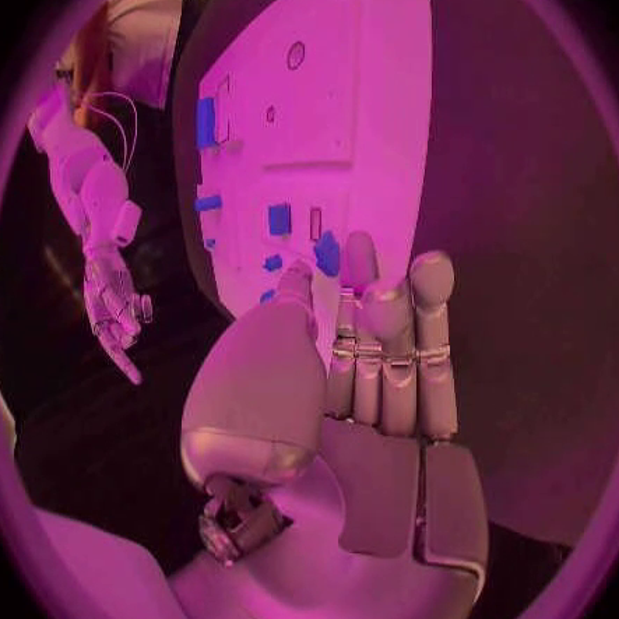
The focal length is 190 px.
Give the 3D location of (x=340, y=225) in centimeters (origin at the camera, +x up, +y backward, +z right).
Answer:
(5.4, -14.4, 2.4)

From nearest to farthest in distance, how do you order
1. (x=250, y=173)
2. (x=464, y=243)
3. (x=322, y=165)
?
(x=464, y=243)
(x=322, y=165)
(x=250, y=173)

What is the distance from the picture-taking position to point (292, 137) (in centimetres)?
13.7

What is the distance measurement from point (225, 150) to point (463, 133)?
27.4cm

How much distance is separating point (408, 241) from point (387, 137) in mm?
60

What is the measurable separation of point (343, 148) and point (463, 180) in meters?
0.084

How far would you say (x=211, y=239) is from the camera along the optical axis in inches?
11.77

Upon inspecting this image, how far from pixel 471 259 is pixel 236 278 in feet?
1.014

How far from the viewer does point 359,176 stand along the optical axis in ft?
0.401

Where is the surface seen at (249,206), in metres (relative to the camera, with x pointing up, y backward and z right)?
(0.102, -0.213, -0.075)

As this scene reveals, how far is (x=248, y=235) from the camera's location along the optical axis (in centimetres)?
23.5

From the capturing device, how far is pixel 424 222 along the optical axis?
10.8 cm

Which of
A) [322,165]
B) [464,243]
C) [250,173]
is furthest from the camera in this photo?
[250,173]

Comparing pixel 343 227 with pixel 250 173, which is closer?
pixel 343 227

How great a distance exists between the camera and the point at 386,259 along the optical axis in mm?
132

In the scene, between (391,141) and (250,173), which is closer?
(391,141)

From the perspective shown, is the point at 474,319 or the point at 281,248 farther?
the point at 281,248

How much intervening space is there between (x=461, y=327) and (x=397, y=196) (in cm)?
9.1

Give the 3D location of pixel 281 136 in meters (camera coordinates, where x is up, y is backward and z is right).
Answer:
(0.127, -0.144, -0.027)

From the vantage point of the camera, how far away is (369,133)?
106 millimetres

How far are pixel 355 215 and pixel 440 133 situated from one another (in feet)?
0.257

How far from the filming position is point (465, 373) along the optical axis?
0.385ft

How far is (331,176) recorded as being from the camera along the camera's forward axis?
0.134 metres
